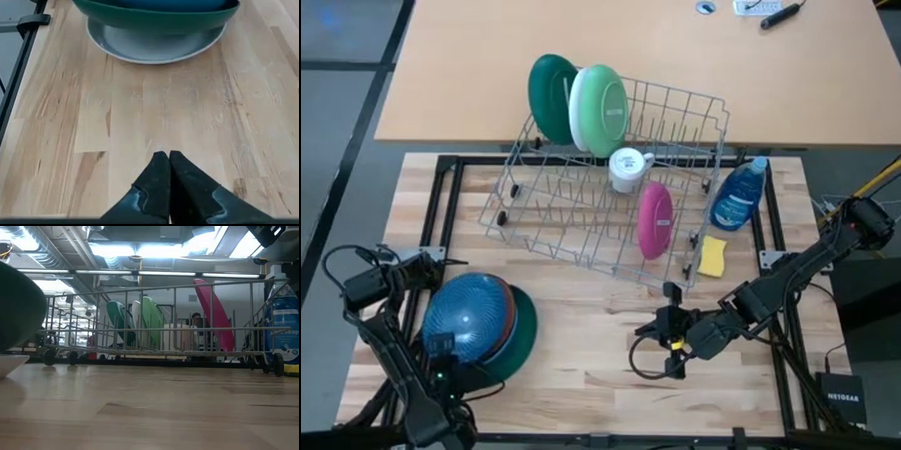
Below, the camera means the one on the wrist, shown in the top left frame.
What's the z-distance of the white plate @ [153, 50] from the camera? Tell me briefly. Looks like 40.9 centimetres.
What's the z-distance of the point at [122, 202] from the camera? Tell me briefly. Looks like 6.4 centimetres.
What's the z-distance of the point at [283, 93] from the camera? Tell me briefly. Looks like 36.0 centimetres.
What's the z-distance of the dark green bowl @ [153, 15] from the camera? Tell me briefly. Looks like 33.2 centimetres.
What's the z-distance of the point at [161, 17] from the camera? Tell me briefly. Looks like 33.3 centimetres.
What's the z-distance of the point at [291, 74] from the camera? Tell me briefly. Looks like 38.1 centimetres.
